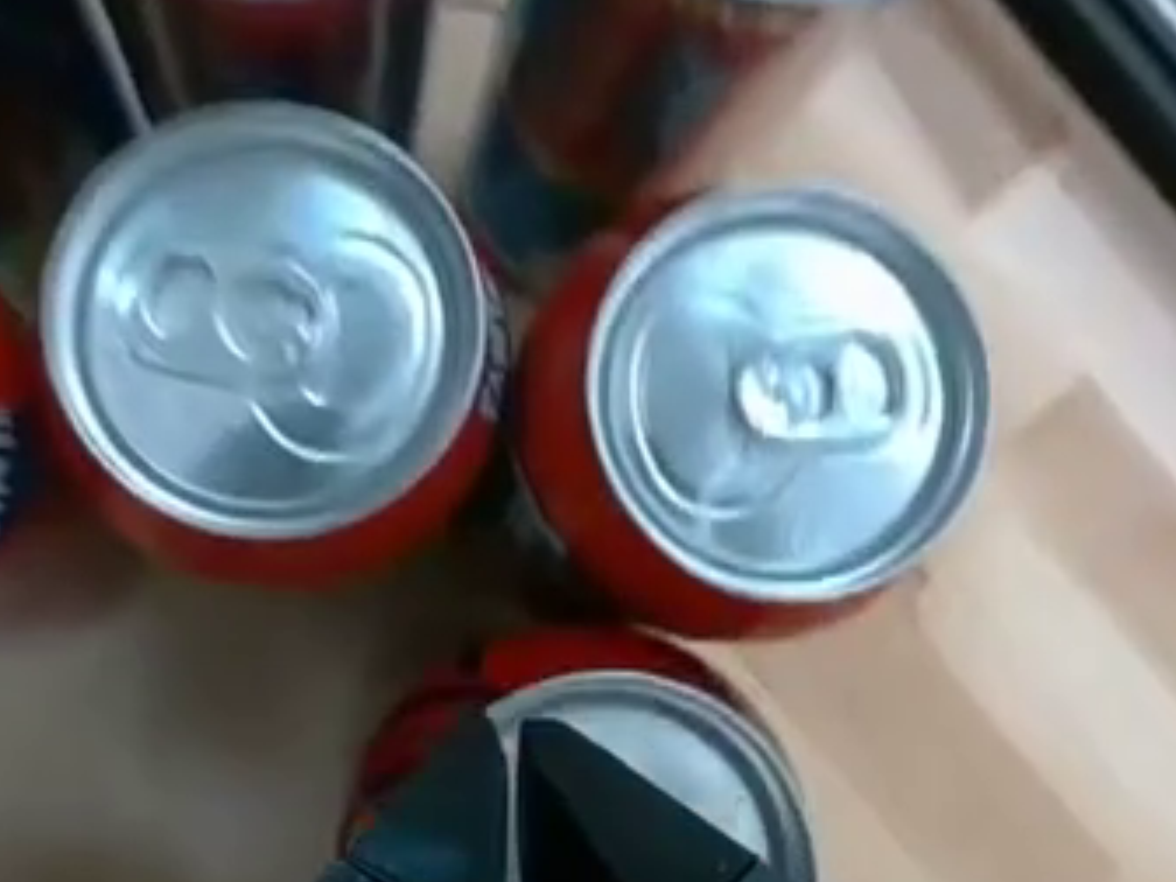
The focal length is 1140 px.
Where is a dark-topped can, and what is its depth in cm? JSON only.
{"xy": [302, 33], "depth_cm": 14.6}
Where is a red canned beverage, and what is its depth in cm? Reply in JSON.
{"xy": [754, 393], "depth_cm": 14.6}
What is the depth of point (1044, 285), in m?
0.32
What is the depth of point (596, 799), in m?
0.09
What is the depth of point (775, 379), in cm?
14.7
